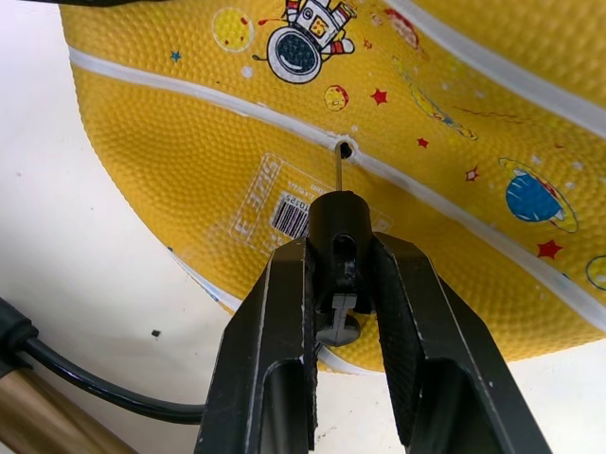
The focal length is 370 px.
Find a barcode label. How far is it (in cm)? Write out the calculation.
Position in the image: (291, 213)
Endpoints: (285, 234), (299, 200)
Size in the image = sqrt((299 - 285)^2 + (234 - 200)^2) = 37 px
Real size: about 1.2 cm
Depth = focal length * real size / size in the image = 370 * 1.2 / 37 = 12.0 cm
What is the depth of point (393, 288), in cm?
7.7
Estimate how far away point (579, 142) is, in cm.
7.6
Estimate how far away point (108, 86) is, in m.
0.118
